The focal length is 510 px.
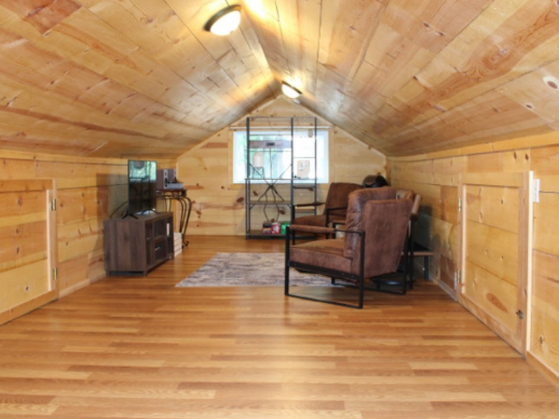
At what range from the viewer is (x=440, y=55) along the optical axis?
2.30 meters

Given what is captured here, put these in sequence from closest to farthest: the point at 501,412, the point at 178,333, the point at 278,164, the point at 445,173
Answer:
the point at 501,412
the point at 178,333
the point at 445,173
the point at 278,164

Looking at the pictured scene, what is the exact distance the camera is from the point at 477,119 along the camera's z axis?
2943 millimetres

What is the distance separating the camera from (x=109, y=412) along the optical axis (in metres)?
2.14

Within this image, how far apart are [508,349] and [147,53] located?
277cm

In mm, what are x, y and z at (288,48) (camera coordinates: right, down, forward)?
(72, -1278, 4075)

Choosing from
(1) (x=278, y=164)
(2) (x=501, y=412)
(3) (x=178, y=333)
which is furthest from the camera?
(1) (x=278, y=164)

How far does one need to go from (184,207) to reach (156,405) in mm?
6122

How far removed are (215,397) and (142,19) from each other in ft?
6.41

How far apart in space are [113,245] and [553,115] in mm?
4103

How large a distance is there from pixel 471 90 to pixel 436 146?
6.40ft

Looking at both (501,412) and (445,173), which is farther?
(445,173)

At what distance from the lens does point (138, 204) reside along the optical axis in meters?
5.22

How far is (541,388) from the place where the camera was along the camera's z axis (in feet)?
7.69

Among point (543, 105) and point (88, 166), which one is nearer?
point (543, 105)

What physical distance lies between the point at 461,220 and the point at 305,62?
5.77ft

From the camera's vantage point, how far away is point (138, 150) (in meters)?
5.78

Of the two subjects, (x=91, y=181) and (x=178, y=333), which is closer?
(x=178, y=333)

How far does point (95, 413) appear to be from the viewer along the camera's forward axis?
2.13m

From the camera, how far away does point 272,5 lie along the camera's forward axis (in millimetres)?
3117

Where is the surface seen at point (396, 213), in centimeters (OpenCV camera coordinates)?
(91, 3, 396)

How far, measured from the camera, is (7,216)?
11.6ft

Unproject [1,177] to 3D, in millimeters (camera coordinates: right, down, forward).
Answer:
(-1887, -215, 3471)
